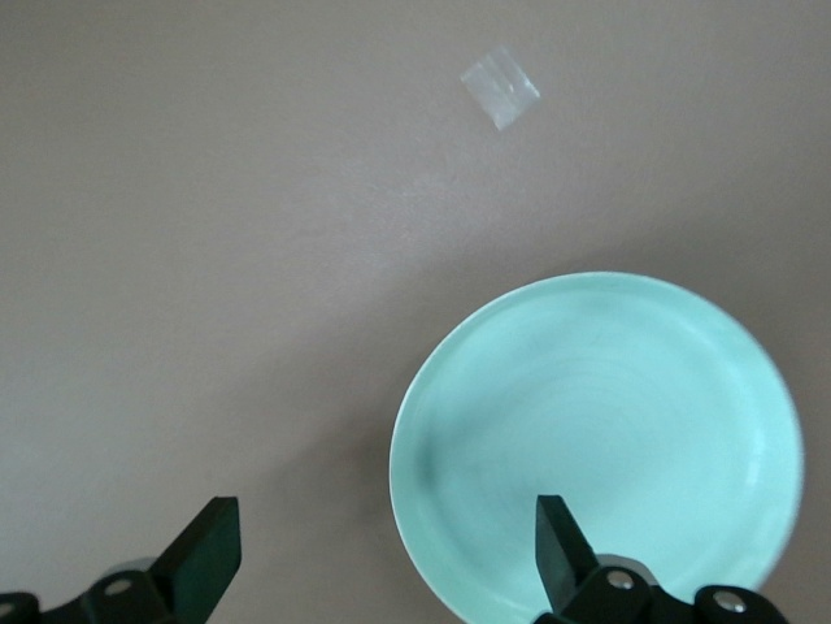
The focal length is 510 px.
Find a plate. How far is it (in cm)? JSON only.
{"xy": [610, 390], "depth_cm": 23.9}
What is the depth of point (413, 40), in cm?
22.4
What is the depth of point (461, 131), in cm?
22.9
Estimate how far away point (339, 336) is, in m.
0.244
